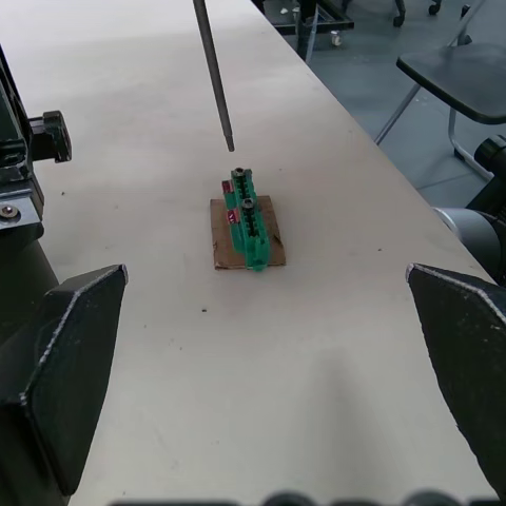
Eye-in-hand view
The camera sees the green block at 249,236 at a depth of 16 cm.
